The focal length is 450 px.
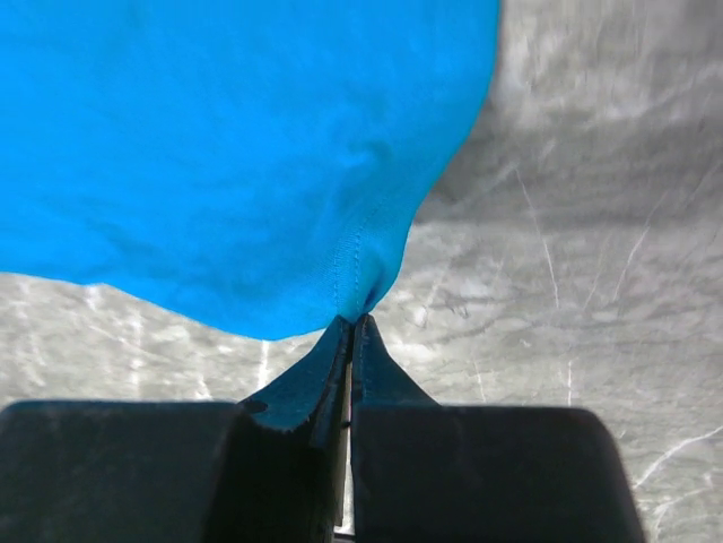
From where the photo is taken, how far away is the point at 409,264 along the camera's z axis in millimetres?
202

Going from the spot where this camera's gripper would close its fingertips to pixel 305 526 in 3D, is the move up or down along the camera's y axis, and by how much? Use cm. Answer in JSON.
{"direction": "down", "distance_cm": 1.9}

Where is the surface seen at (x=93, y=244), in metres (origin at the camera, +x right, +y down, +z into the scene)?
(-0.143, -0.013, 0.227)

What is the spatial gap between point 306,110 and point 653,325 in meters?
0.174

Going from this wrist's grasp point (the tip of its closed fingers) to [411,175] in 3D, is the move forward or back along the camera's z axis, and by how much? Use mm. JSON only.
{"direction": "forward", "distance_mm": 28}

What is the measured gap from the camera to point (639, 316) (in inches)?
7.57

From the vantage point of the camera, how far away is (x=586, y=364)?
0.687ft

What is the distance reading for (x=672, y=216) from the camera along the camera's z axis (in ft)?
0.555

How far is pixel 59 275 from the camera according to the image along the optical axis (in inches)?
9.51

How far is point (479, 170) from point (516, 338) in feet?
0.276

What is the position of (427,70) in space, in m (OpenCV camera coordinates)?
(0.021, -0.071, 0.159)

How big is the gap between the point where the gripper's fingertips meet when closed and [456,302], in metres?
0.073

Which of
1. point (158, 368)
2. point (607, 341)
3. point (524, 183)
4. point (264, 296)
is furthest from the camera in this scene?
point (158, 368)

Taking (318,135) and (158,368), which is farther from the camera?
(158,368)

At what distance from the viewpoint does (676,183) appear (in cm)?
16.3

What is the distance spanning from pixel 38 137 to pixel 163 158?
6.6 centimetres

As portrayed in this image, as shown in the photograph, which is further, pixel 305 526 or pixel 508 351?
pixel 508 351

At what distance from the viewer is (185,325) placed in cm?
24.8

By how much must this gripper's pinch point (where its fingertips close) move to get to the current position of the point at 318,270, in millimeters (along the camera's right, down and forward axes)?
(-20, -18, 62)

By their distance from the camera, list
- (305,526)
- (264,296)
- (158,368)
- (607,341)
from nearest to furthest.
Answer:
(305,526), (607,341), (264,296), (158,368)

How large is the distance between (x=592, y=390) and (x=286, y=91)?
19.7 cm

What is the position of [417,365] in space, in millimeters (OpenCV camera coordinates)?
(24, 50, 230)

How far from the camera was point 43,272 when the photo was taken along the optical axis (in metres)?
0.243

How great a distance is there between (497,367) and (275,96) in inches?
6.33

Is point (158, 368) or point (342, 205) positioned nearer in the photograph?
point (342, 205)

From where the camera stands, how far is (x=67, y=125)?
0.203 metres

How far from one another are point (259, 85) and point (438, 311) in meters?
0.125
